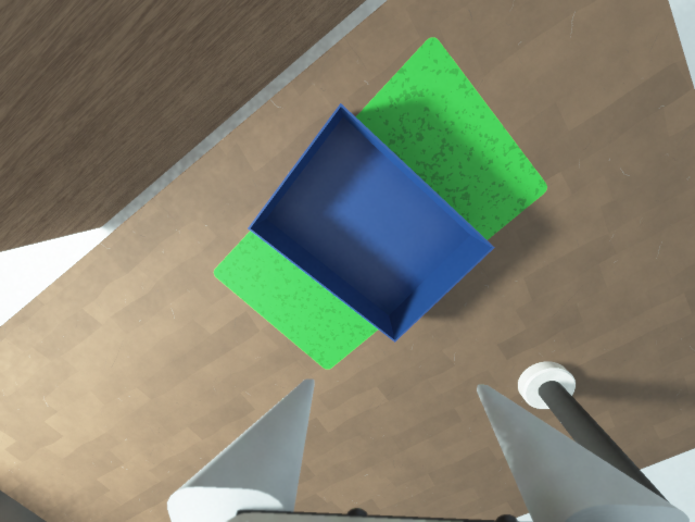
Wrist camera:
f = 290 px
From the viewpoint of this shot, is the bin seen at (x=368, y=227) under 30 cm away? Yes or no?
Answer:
no
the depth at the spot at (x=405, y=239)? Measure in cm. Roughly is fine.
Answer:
That's 45 cm.
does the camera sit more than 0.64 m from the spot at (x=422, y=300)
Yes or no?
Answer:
no
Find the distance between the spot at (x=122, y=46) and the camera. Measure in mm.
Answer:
Looks like 541 mm.
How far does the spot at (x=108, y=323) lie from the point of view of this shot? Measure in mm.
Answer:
Around 508 mm.
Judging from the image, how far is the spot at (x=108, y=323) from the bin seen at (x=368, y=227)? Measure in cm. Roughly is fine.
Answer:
Approximately 49 cm.
